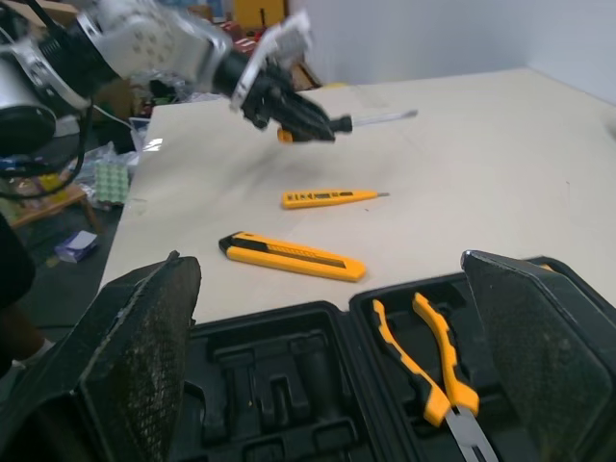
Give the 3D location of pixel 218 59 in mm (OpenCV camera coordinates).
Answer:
(-87, -166, 357)

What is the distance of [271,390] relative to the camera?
0.769 feet

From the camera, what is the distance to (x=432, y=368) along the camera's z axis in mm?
236

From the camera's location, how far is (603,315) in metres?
0.06

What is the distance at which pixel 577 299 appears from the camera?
0.07m

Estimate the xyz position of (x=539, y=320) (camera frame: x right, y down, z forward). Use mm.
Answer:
(42, 16, 68)

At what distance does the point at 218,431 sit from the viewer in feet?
0.71

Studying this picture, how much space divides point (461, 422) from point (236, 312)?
174 millimetres

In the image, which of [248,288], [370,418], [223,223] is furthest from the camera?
[223,223]

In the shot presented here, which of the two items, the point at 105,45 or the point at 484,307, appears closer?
the point at 484,307

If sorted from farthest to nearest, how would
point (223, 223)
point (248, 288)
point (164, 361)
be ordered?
point (223, 223), point (248, 288), point (164, 361)

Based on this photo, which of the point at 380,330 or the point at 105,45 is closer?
the point at 380,330

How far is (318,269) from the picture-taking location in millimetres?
322

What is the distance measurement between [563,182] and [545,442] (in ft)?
1.48

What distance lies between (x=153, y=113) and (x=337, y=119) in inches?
15.89

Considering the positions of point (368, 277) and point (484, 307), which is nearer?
point (484, 307)

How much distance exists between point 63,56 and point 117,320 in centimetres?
35.5

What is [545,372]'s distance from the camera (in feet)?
0.22

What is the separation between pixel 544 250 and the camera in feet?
1.11

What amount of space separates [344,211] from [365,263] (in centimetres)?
8.1

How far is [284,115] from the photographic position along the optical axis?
0.37 m

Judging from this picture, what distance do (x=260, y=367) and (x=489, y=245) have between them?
23.5 cm

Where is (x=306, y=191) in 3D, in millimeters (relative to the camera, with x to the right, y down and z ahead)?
(-3, -47, 429)
